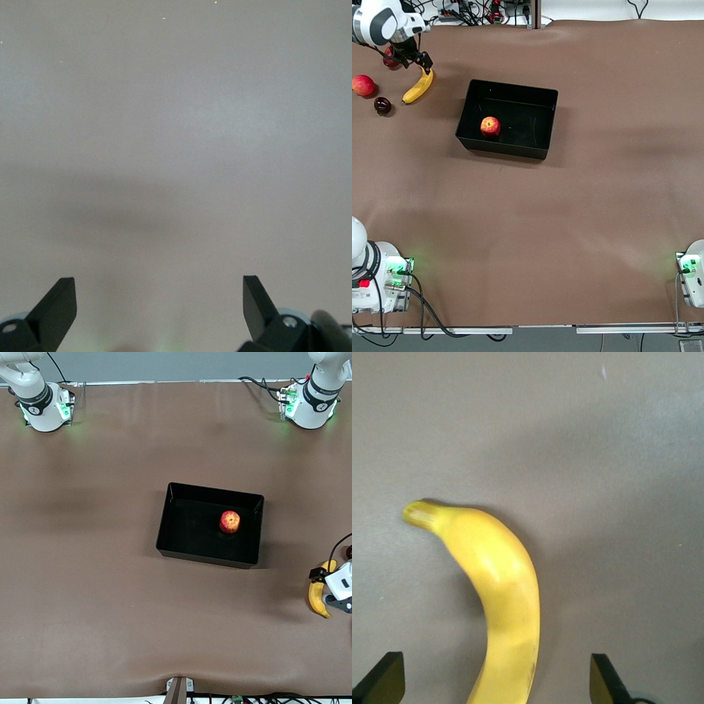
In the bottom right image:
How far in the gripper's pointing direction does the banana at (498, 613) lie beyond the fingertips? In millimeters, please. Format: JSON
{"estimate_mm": 25}

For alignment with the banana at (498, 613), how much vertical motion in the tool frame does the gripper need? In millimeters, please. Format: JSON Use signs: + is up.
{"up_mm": 23}

